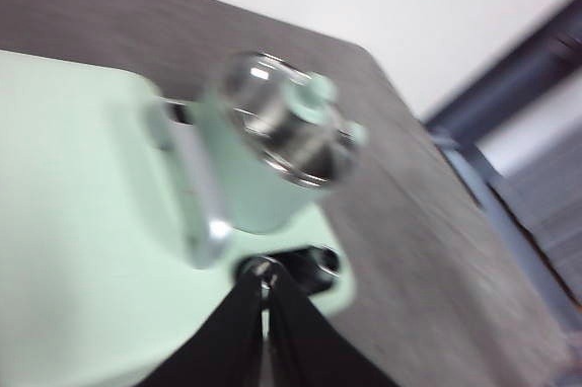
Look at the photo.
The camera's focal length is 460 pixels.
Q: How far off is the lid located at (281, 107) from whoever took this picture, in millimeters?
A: 413mm, roughly.
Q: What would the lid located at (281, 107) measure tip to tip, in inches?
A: Estimated 6.1in.
